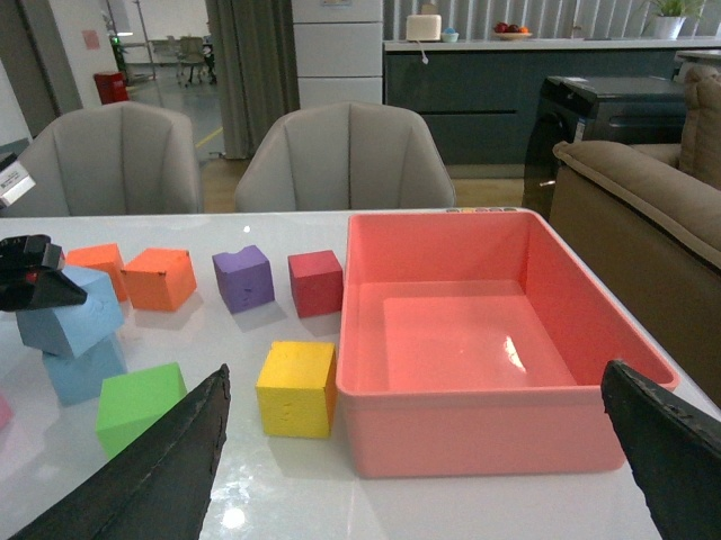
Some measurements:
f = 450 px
The direct distance between the pink bin at pixel [481, 334] and the purple cube at pixel [243, 276] works out to 0.296 m.
The true width of the purple cube at pixel [243, 276] is 0.066 m.
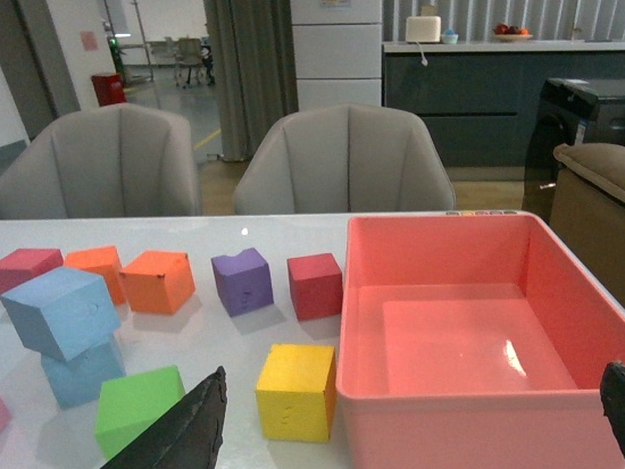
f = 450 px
The direct distance between the purple cube at pixel [242, 277] and the pink bin at pixel [480, 338] works out to 0.294 m.
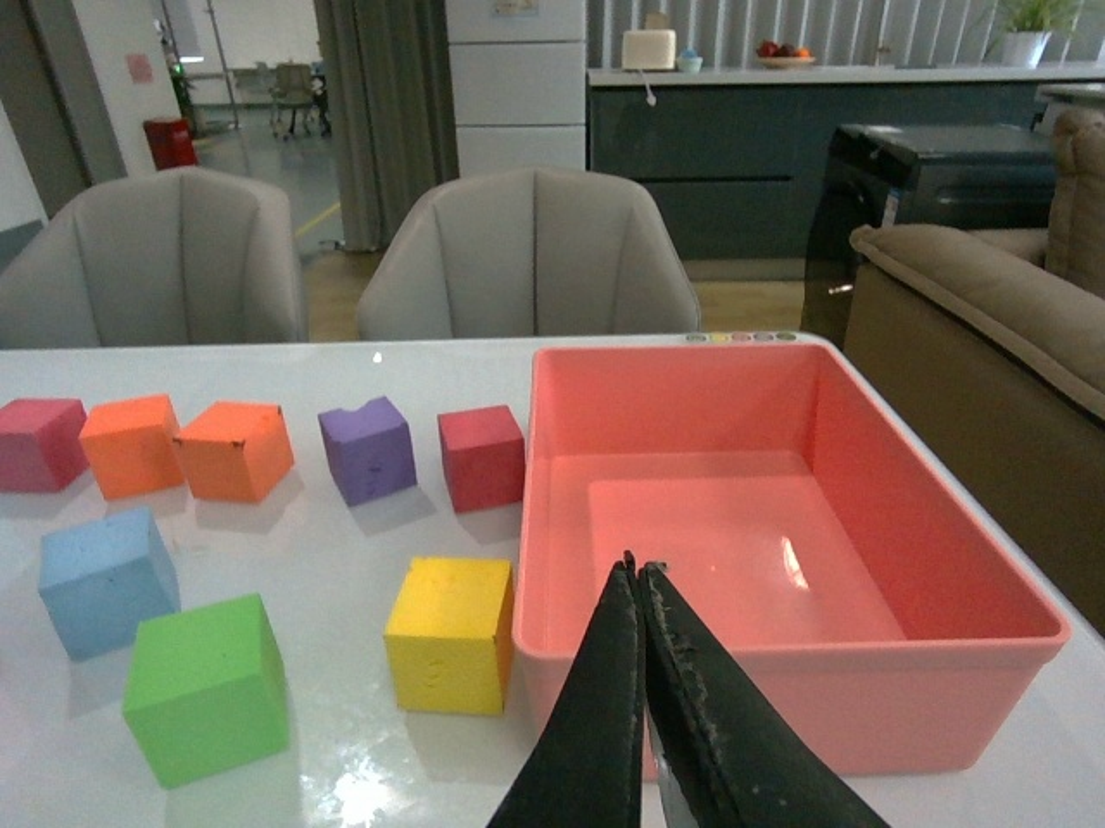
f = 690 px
The direct distance between the purple cube at pixel [370, 452] and the pink bin at pixel [831, 552] works out to 0.355 m.
